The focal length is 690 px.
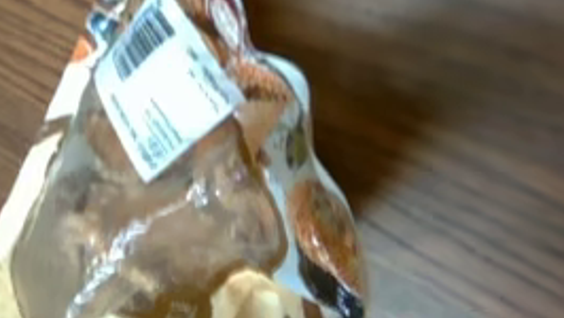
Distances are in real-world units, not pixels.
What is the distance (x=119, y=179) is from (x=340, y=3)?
8.6 centimetres

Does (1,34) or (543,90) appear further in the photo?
(1,34)

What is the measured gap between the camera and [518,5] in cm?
20.0

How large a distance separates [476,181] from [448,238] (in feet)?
0.069

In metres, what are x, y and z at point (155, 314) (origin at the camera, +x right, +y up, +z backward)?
(-0.041, -0.050, -0.220)

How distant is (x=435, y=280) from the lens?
0.235m

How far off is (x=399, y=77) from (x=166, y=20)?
7.2cm

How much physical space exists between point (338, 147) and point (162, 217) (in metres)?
0.063

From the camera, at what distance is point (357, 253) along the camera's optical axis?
19.2cm

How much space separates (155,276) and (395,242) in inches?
3.11

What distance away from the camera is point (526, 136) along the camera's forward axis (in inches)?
8.31

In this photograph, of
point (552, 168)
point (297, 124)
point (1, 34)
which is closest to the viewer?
point (297, 124)

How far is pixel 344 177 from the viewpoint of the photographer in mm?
234

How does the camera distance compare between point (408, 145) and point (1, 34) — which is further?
point (1, 34)

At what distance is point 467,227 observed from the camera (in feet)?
0.741

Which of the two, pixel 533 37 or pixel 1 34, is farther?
pixel 1 34

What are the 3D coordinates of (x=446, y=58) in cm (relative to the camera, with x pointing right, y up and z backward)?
(4.6, 2.9, -21.1)

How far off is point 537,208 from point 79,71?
5.74 inches

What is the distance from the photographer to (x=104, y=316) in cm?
22.3

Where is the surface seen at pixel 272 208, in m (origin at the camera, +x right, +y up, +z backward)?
(-0.003, -0.013, -0.187)

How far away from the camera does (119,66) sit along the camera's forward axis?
20.7cm

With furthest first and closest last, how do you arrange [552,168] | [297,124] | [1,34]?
[1,34], [552,168], [297,124]

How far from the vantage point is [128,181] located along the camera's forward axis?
207 mm
